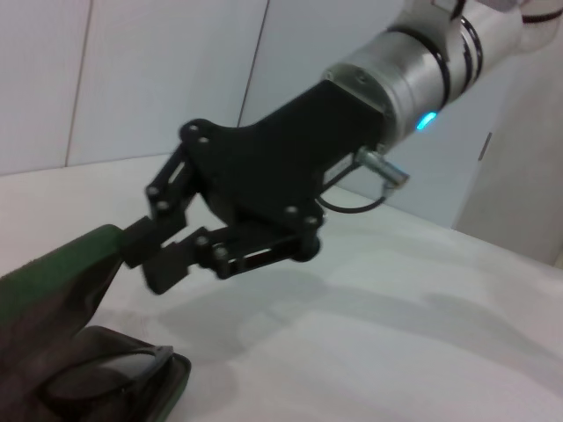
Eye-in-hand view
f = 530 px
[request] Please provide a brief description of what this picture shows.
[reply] A robotic arm with a black two-fingered gripper extends over a white surface, with a dark object with a green edge at the lower left and pale panels in the background.
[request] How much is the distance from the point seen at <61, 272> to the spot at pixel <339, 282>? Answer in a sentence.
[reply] A straight line from the point seen at <61, 272> to the spot at pixel <339, 282> would be 31.8 centimeters long.
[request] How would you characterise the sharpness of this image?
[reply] The image is somewhat soft and blurred, with visible grain.
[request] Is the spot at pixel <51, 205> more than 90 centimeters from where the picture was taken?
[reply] No.
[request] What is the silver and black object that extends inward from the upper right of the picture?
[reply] It is a robotic arm fitted with a black gripper.
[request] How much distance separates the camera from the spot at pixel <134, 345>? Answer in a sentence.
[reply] The camera's distance to the spot at pixel <134, 345> comes out to 29.8 centimeters.
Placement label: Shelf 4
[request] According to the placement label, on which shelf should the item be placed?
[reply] Shelf 4
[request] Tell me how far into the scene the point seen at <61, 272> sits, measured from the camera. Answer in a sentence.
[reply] The camera sees the point seen at <61, 272> at a depth of 22.7 centimeters.
